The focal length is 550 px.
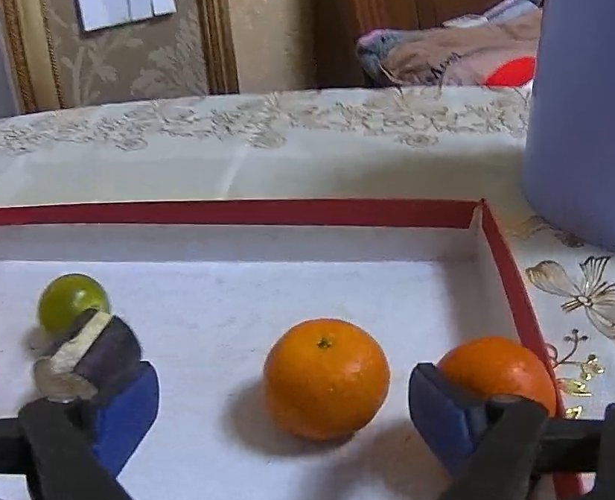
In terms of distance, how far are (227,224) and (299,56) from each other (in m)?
0.975

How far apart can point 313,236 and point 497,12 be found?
1264 millimetres

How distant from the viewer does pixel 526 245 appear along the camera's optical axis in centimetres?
29.2

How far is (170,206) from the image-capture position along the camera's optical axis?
0.935 ft

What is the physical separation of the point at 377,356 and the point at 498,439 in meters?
0.104

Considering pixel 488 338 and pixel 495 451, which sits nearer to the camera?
pixel 495 451

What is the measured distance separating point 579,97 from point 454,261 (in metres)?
0.118

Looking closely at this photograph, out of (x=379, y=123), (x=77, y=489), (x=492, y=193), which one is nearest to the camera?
(x=77, y=489)

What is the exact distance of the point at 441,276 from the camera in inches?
10.59

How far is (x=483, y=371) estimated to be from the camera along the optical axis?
0.163 metres

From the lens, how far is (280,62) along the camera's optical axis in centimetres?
114.4

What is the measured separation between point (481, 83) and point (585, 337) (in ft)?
2.501

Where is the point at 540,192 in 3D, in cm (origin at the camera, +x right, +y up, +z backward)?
(14.3, 3.4, -31.9)

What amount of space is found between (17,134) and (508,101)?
51.2cm

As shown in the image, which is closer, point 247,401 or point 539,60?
point 247,401

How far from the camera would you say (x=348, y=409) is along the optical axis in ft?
0.587

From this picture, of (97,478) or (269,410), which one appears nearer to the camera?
(97,478)

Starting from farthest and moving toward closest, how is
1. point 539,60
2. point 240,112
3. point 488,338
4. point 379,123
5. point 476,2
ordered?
point 476,2 > point 240,112 > point 379,123 > point 539,60 > point 488,338

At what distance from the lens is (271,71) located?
113.7 cm

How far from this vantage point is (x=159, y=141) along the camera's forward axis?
0.461m

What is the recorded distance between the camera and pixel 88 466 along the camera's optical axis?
0.071 metres

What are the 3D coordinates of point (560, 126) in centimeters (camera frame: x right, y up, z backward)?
(14.7, 7.0, -29.2)

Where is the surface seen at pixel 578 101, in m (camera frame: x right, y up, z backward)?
(0.152, 0.081, -0.276)
